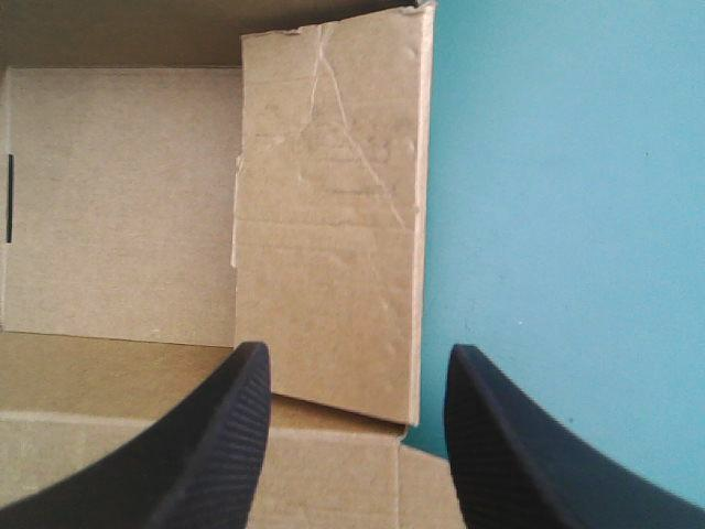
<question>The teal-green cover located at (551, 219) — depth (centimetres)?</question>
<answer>About 34.3 cm from the camera.</answer>
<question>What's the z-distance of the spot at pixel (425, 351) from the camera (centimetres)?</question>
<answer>Roughly 33.2 cm.</answer>
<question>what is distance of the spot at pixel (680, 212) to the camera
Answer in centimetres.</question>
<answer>Estimated at 33.4 cm.</answer>
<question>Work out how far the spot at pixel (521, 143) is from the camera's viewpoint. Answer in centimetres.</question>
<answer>The spot at pixel (521, 143) sits about 35.6 cm away.</answer>
